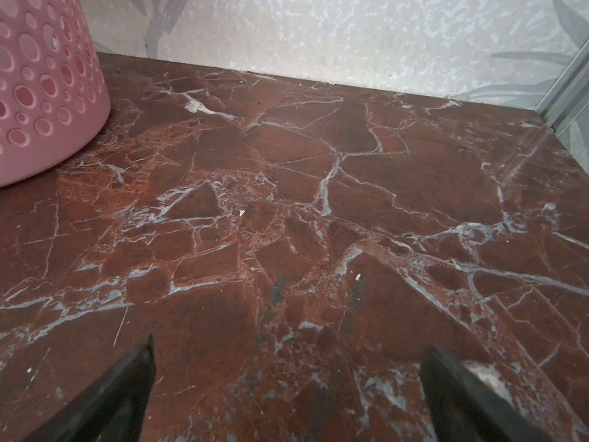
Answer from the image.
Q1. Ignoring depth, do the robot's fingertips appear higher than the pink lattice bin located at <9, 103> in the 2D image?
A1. no

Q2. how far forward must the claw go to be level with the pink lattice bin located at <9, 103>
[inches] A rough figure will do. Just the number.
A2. 6

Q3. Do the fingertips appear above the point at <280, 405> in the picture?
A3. yes

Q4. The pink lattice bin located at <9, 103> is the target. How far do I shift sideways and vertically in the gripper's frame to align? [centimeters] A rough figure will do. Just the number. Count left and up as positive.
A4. 20, 6

